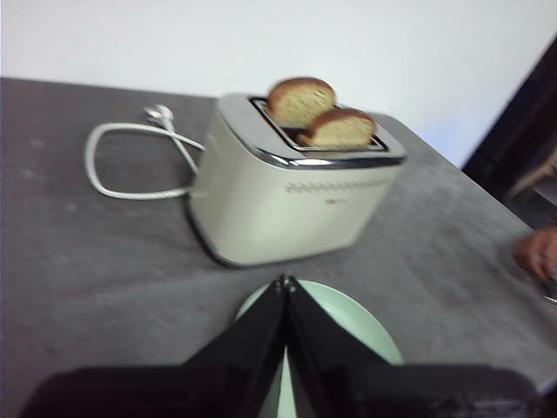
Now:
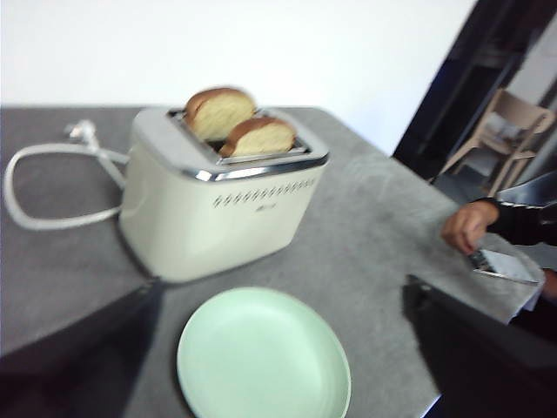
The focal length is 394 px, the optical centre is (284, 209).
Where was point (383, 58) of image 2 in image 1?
[461, 69]
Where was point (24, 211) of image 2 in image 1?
[102, 180]
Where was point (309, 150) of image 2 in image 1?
[386, 148]
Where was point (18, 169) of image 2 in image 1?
[101, 141]
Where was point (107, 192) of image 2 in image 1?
[178, 173]
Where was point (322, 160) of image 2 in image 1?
[399, 160]
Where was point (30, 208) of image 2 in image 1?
[107, 178]
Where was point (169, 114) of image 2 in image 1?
[251, 99]
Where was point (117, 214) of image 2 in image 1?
[187, 194]
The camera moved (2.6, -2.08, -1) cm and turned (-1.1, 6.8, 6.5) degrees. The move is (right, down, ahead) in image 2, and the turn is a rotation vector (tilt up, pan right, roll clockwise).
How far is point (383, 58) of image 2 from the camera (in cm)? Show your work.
Match in image 1: (461, 69)
Lens distortion: small
Without the rotation = (461, 69) rotated by (1.1, -6.8, -6.5) degrees = (392, 51)
Shift in x = 392 − 383 = 9 px, too small to triangulate
Depth ≈ 134.0 cm
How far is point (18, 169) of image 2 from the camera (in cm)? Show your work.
Match in image 1: (101, 141)
Lens distortion: small
Without the rotation = (101, 141) rotated by (1.1, -6.8, -6.5) degrees = (32, 154)
Shift in y = 154 − 169 = -15 px
Pixels from centre = 154 − 209 = -55 px
Depth = (focal length × move down − pixels from centre × move ahead) ÷ shift = (394 × (-2.08) − (-55) × (-1)) ÷ (-15) = (-819.52 − 55) ÷ (-15) = -874.52 ÷ (-15) = 58.3 cm
